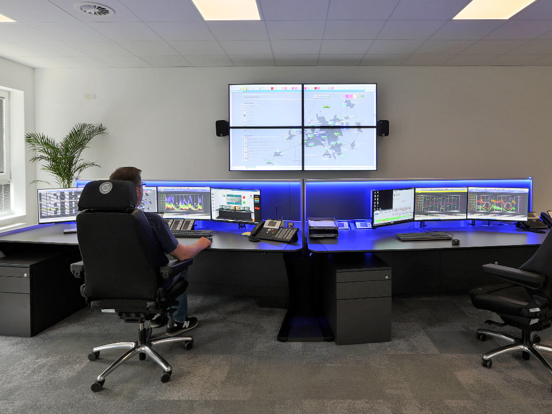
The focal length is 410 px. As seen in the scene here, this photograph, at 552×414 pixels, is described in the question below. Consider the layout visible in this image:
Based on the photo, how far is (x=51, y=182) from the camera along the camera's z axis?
5.57 m

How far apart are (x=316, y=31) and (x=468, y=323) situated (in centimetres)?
288

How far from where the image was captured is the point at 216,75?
5253 mm

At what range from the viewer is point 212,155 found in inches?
210

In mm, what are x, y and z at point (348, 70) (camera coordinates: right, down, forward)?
(912, -1696, 5106)

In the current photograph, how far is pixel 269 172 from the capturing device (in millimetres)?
5243

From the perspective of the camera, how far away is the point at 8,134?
17.7 feet

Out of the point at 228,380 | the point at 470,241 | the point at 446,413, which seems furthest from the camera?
the point at 470,241

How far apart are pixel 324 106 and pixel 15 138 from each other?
12.8 feet

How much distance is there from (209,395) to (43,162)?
4.51m

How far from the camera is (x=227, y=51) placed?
4593 mm

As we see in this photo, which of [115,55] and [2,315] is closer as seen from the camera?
[2,315]

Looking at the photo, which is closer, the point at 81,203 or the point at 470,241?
the point at 81,203

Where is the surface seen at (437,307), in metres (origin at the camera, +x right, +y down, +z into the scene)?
(1.39, 0.86, 3.47)

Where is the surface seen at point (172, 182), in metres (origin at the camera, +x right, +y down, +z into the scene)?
(-0.93, -0.23, 3.81)

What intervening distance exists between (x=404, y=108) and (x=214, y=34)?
249cm

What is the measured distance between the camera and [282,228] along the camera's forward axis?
3168mm

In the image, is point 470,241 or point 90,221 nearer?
point 90,221

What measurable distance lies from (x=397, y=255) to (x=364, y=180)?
0.83 m

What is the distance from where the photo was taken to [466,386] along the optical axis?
7.27 feet

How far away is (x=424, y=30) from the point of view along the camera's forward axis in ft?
12.4

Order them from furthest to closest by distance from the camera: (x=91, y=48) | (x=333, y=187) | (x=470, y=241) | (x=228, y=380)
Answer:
(x=91, y=48) → (x=333, y=187) → (x=470, y=241) → (x=228, y=380)

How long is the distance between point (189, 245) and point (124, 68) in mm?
3616
